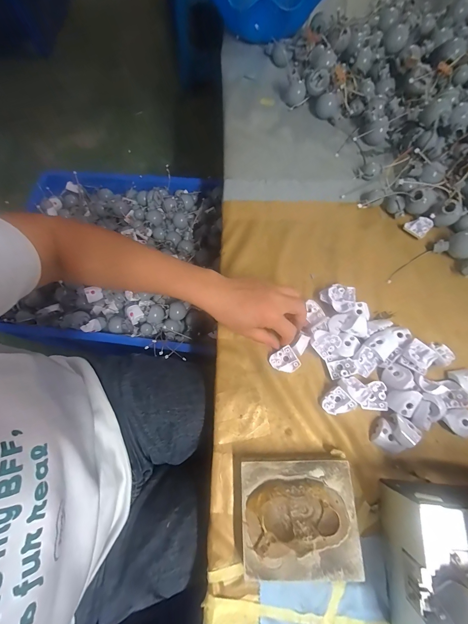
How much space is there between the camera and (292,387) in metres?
0.339

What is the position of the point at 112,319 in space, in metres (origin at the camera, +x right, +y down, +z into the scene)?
(-0.242, 0.014, 0.544)

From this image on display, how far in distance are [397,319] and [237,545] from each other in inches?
13.07

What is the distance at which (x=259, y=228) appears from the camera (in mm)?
408

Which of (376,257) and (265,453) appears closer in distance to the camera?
(265,453)

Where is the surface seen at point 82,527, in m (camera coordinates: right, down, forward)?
(-0.146, 0.209, 0.262)

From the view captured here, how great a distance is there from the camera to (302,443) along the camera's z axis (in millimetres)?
318

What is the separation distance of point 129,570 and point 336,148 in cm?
67.1

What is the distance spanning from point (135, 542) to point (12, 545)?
194mm

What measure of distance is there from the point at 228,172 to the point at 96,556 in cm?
55.0

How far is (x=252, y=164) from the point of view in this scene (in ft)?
1.471

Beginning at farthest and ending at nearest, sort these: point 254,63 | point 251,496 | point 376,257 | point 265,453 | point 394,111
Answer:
point 254,63 → point 394,111 → point 376,257 → point 265,453 → point 251,496

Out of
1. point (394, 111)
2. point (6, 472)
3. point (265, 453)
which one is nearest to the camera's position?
point (6, 472)

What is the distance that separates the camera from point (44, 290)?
567 millimetres

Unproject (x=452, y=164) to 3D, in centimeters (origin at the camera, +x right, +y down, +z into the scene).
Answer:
(34.0, -23.0, 42.3)

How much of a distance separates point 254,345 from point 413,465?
8.78 inches

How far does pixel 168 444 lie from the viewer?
0.383 metres

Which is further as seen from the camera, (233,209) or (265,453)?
(233,209)

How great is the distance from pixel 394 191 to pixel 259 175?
210 mm

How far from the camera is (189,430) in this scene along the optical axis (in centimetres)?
37.8

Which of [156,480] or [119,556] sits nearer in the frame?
[119,556]

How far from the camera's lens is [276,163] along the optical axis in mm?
445

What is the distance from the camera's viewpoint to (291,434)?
1.054 feet
